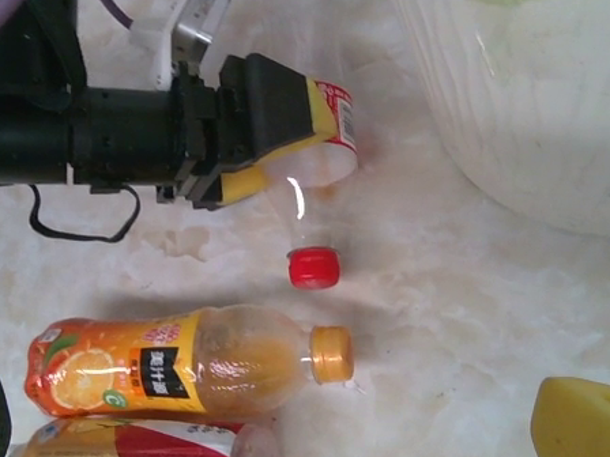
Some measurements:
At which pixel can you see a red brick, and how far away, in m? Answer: I can't tell, because I don't see any red brick.
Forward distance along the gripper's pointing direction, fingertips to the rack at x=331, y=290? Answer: This image doesn't seem to have a rack in it.
